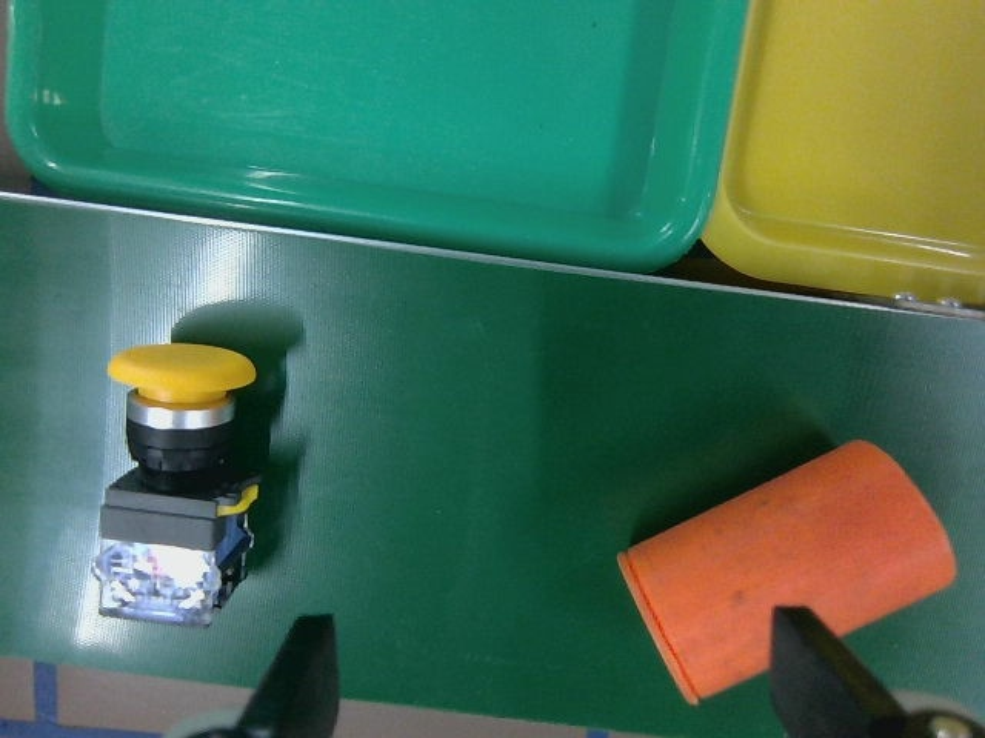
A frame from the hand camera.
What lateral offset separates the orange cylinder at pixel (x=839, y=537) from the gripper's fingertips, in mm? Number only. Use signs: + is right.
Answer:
+81
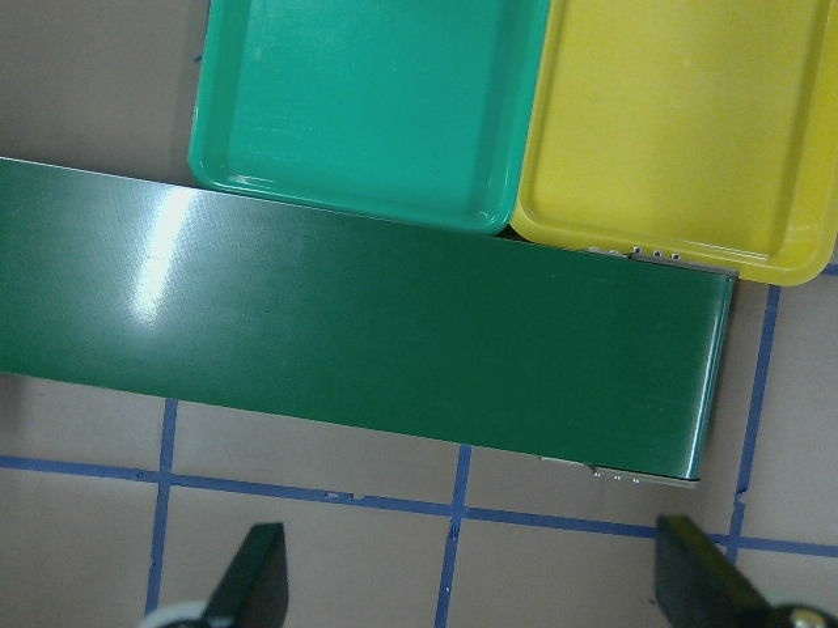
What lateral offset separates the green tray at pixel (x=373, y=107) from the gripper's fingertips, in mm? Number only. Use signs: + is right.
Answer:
-51
